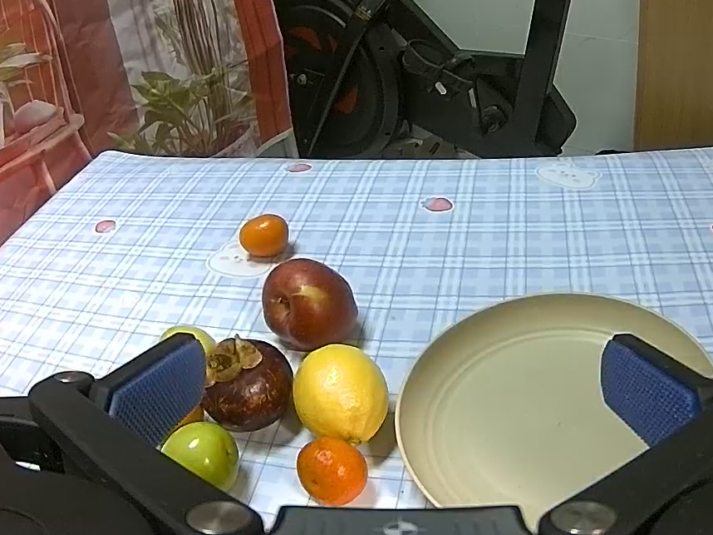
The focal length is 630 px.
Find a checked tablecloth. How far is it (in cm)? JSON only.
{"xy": [570, 220], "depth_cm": 50.8}
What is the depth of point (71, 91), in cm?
96.2
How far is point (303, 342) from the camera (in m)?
0.390
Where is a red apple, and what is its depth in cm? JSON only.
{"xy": [310, 302], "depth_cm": 38.3}
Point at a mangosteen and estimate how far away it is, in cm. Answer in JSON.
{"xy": [248, 383], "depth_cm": 32.8}
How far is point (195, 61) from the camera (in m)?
1.158
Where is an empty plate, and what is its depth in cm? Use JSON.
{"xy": [487, 385], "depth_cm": 35.7}
